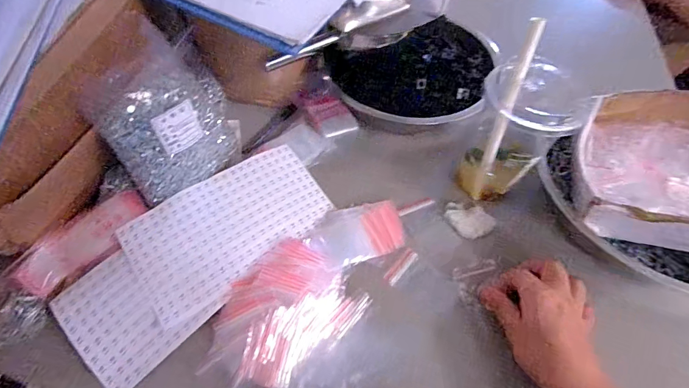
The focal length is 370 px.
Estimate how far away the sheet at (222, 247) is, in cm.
43.0
